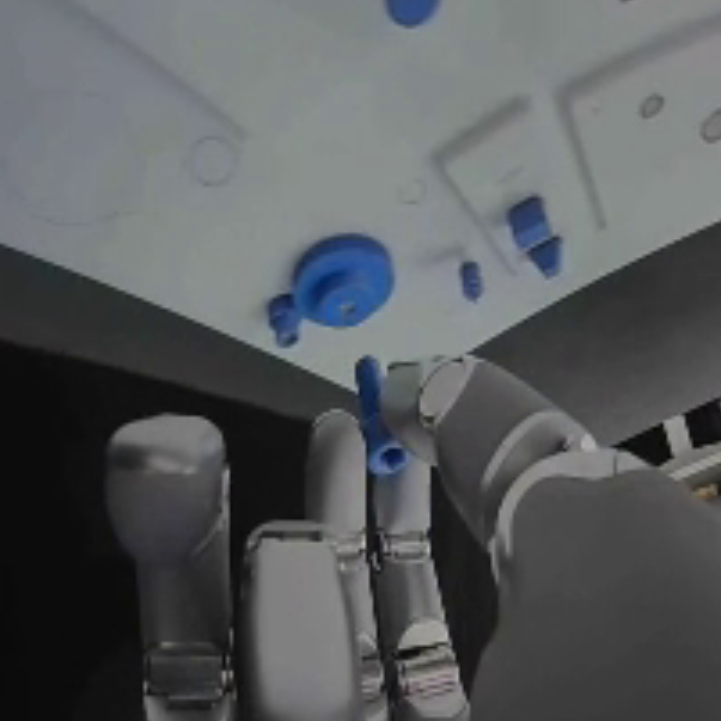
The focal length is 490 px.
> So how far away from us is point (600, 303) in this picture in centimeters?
38.4 cm
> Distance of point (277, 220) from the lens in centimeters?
25.9 cm
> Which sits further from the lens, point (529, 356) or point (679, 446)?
point (679, 446)
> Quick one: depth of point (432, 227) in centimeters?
28.3 cm
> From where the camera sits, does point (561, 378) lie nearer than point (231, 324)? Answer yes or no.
no
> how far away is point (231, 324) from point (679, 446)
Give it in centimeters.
161.1 cm
